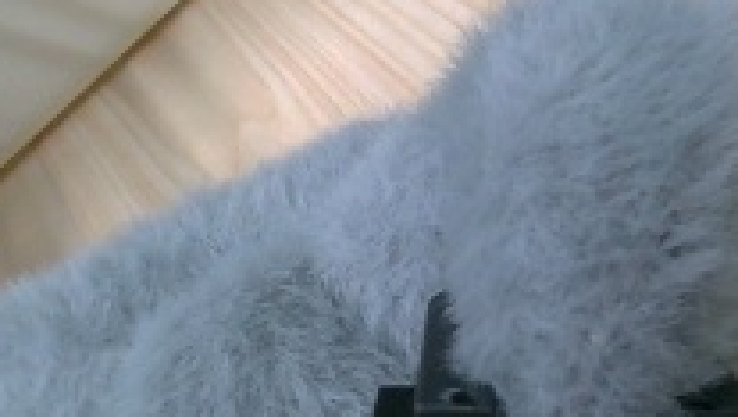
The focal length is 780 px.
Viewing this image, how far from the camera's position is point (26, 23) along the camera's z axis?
26.2 centimetres

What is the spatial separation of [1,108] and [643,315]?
251mm

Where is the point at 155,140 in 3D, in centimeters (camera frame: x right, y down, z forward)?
(-6.6, -2.1, 26.0)

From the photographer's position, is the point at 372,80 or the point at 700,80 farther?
the point at 372,80

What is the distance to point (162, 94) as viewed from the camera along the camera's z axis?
0.271m

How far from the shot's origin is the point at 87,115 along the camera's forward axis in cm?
28.7

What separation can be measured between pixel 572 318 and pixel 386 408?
27 mm

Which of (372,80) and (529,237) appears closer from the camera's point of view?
(529,237)

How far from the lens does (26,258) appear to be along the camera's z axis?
0.861ft

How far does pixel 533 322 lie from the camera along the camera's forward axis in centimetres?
7.9

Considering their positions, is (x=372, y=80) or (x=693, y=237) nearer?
(x=693, y=237)

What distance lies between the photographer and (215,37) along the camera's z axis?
0.895ft

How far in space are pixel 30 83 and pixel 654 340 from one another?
0.813 feet

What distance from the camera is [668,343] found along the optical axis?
7.5 cm

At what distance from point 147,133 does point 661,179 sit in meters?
0.213

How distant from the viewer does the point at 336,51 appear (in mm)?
237

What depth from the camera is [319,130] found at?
22.3cm

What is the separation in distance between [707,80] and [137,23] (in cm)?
23.5

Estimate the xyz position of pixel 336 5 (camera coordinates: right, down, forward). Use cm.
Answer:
(-0.9, -6.2, 24.8)

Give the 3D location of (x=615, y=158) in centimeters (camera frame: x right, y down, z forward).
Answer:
(2.6, -0.5, 8.0)
